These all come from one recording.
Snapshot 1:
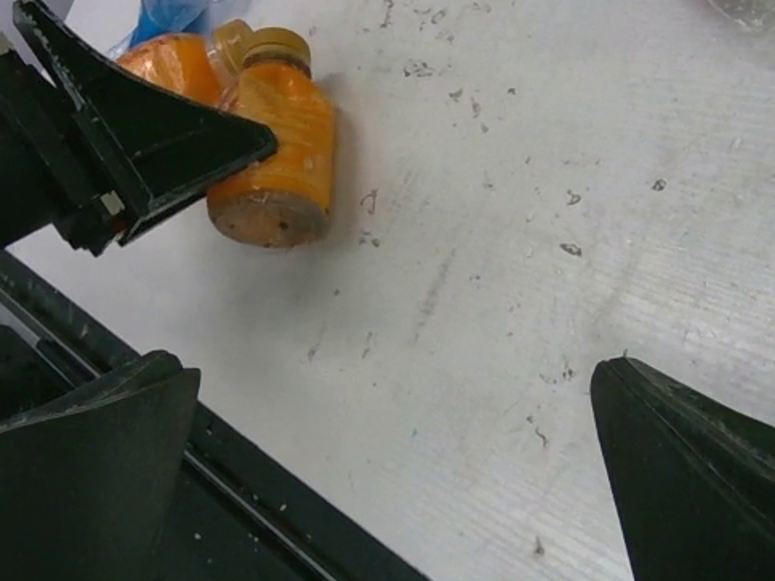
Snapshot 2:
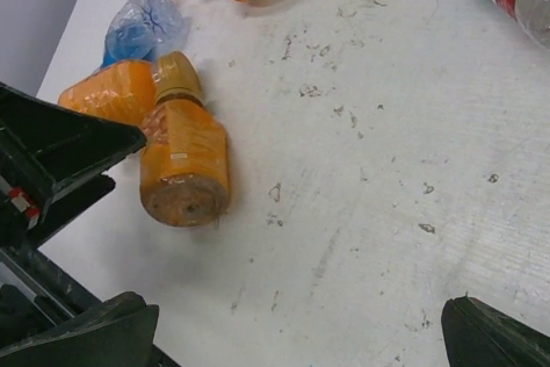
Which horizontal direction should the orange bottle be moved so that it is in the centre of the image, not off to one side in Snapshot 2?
right

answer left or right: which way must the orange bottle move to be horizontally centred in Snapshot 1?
right

